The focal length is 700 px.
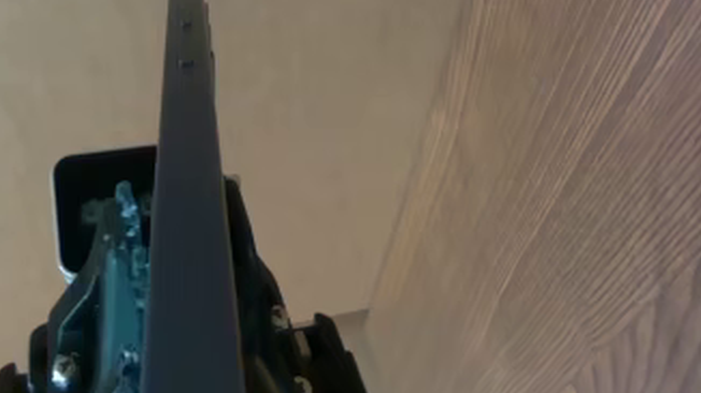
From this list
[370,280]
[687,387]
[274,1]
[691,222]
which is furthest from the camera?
[370,280]

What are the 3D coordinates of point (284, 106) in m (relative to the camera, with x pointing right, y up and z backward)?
(-0.058, 0.078, -0.600)

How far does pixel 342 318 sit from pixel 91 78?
59.9cm

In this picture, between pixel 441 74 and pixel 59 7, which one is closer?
pixel 59 7

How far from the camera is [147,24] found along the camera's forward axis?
478 mm

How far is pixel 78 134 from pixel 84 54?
0.290ft

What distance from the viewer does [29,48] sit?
45.9 cm

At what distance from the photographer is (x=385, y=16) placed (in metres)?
0.551

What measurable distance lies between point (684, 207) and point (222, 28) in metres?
0.312

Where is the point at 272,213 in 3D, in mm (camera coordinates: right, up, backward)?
(-84, -18, -734)

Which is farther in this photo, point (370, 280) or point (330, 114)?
point (370, 280)

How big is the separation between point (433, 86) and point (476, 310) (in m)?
0.206

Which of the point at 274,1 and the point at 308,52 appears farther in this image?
the point at 308,52

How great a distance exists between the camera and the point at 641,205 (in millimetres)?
431

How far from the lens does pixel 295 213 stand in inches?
29.41

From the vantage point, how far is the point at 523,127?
0.526 m

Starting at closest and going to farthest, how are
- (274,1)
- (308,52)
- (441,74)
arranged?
1. (274,1)
2. (308,52)
3. (441,74)

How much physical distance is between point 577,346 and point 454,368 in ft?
0.789

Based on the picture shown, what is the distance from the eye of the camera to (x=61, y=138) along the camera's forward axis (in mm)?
542

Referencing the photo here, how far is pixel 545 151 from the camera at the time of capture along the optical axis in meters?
0.507

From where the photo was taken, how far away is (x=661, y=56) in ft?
1.272

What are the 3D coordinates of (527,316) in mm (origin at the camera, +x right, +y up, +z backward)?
(132, -92, -587)

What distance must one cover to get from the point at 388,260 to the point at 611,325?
16.21 inches
